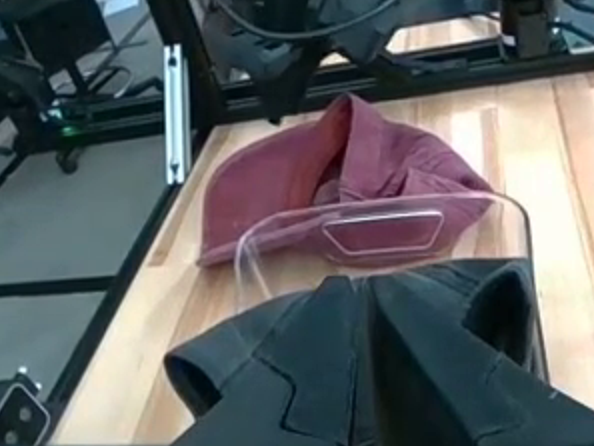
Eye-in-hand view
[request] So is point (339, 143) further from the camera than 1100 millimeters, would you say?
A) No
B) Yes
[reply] A
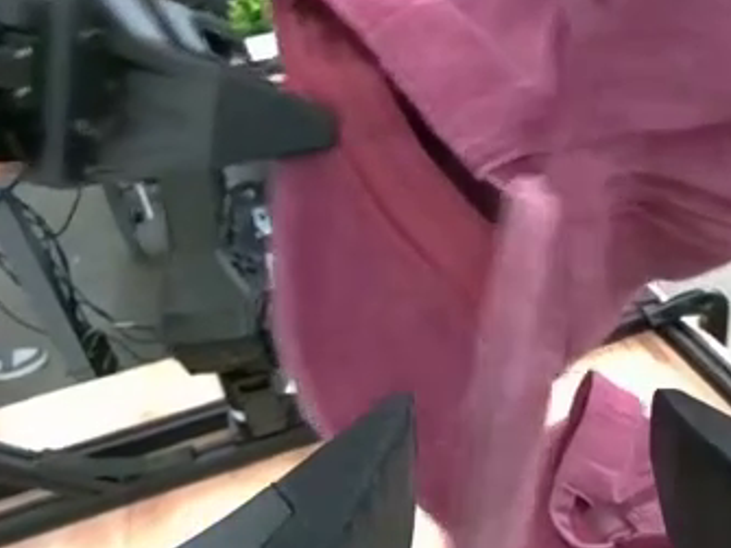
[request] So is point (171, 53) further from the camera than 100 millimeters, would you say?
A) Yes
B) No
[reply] A
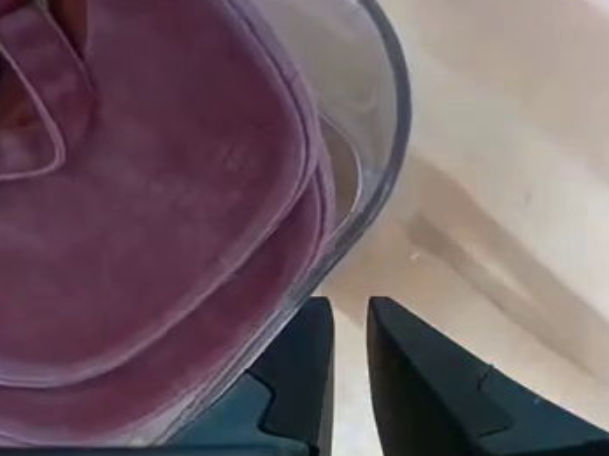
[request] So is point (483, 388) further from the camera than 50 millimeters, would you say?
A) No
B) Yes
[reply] B
